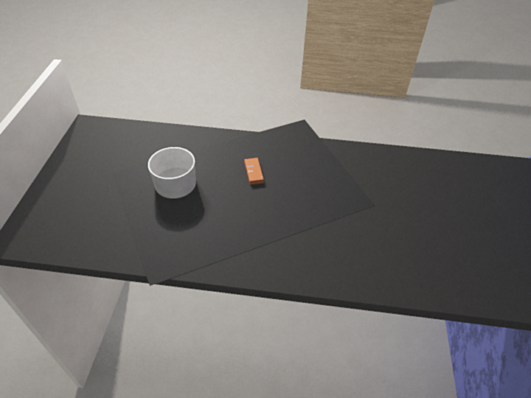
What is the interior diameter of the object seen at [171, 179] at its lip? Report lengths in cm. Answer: 11
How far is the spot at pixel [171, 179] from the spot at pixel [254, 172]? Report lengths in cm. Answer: 23
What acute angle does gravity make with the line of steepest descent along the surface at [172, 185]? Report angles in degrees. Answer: 3
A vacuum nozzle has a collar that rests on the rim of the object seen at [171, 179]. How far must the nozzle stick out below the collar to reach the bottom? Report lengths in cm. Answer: 7
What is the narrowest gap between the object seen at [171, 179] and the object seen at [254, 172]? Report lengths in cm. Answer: 14
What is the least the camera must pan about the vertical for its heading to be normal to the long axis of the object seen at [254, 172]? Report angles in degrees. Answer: 79
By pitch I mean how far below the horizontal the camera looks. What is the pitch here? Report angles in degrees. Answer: 48
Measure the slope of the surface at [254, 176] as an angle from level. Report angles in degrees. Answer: 2
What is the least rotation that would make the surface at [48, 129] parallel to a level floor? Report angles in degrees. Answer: 90
